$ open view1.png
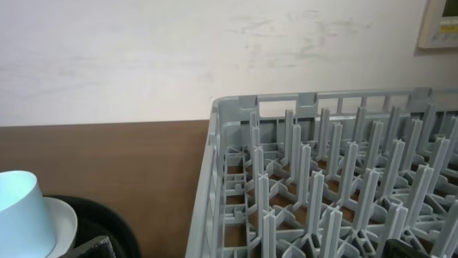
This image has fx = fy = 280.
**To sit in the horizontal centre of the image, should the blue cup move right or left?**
right

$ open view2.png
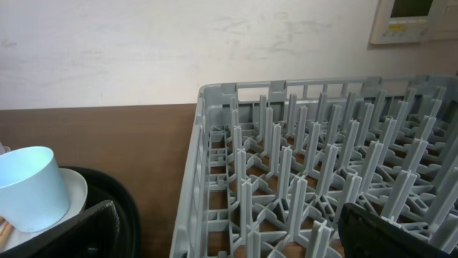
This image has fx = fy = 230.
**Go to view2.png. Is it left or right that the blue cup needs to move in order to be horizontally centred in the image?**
right

